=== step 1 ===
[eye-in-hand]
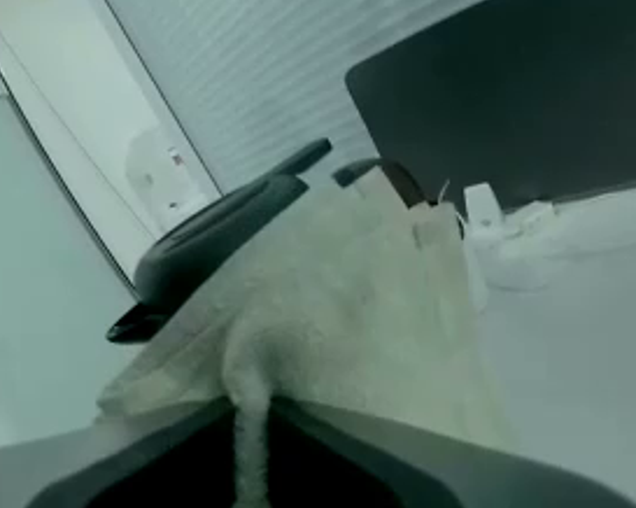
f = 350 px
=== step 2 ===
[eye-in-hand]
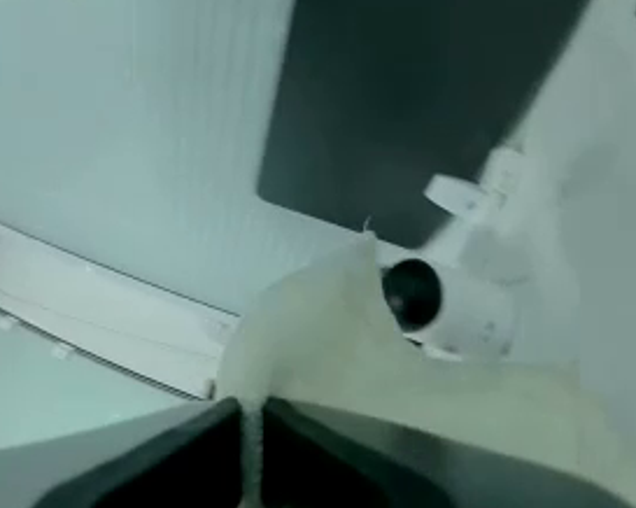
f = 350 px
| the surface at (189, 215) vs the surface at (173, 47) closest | the surface at (173, 47) |
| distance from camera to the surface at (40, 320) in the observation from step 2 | 1.53 m |
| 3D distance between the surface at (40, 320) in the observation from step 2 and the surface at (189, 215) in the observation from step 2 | 1.65 m |
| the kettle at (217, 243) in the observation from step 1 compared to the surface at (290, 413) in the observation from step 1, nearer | the surface at (290, 413) in the observation from step 1 |
